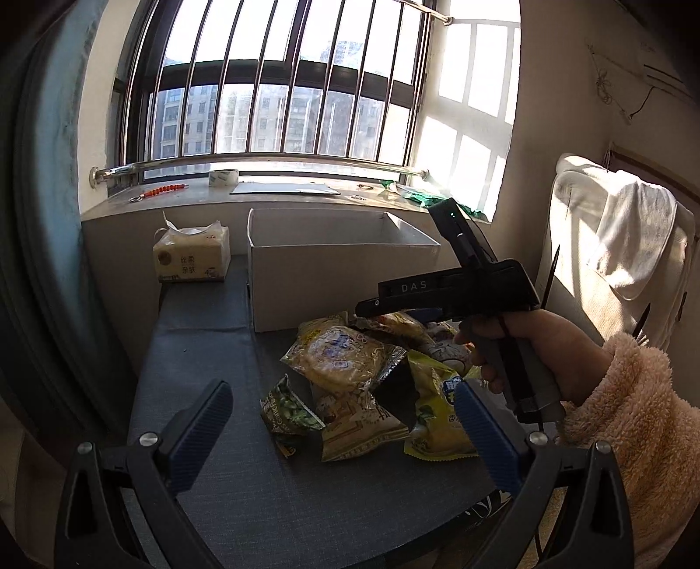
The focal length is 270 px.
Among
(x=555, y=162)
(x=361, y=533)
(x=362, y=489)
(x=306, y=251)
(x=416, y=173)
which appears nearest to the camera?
(x=361, y=533)

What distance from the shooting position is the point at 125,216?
41.1cm

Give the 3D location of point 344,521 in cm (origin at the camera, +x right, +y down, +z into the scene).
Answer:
(0.0, 17.1, 16.0)

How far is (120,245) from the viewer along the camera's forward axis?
1.420ft

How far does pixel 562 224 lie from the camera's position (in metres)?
0.580

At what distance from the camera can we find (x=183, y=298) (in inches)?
15.01

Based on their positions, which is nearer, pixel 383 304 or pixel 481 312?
pixel 481 312

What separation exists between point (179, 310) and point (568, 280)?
979 millimetres

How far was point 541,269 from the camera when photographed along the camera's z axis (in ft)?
2.427

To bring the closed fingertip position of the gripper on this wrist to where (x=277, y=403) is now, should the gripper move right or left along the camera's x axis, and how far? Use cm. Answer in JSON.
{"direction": "left", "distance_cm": 5.7}

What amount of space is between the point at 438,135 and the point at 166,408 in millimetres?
1217

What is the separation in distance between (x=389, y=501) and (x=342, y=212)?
490mm

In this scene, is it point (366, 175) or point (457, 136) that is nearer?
point (457, 136)

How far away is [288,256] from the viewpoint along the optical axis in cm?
30.7

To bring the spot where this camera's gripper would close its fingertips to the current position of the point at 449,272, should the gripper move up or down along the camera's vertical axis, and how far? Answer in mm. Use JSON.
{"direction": "up", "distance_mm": 60}

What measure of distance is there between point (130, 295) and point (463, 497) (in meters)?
0.731

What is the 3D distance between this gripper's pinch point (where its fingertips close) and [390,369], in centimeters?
12.1

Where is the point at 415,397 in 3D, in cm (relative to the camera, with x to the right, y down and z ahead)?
(8.0, 10.7, 28.6)

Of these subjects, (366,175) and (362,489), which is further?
(366,175)

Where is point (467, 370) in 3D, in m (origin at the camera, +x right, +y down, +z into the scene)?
(0.137, 0.075, 0.274)

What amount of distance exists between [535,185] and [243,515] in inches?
44.70

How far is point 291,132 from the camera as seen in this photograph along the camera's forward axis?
829mm

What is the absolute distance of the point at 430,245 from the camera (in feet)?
1.287

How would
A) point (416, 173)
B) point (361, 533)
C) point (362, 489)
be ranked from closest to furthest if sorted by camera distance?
point (361, 533), point (362, 489), point (416, 173)

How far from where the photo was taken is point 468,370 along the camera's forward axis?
274mm

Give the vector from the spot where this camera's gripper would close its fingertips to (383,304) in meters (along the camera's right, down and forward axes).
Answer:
(0.034, -0.033, 0.101)

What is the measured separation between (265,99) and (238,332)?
34.34 inches
